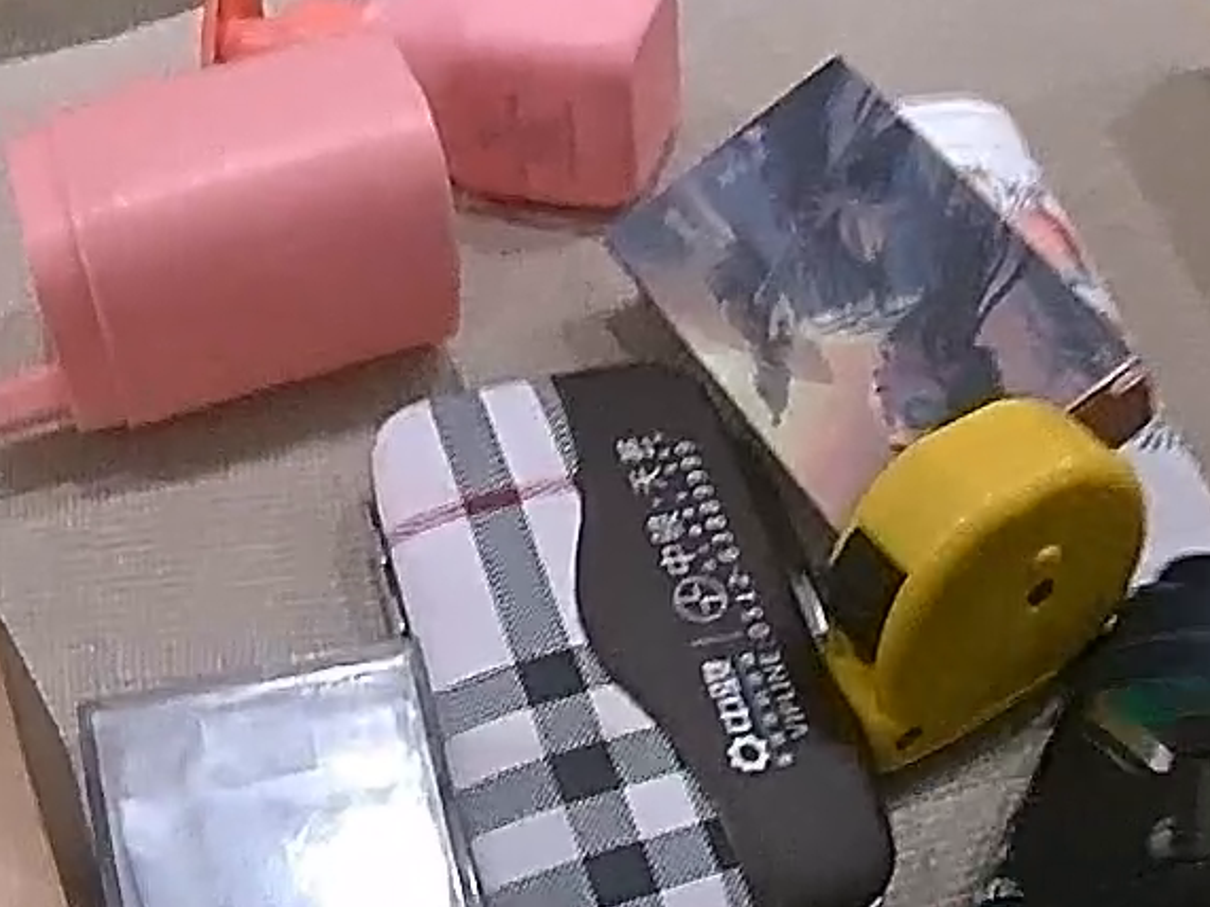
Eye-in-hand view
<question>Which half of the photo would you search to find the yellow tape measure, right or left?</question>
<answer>Right.</answer>
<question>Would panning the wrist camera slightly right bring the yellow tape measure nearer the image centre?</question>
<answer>Yes.</answer>
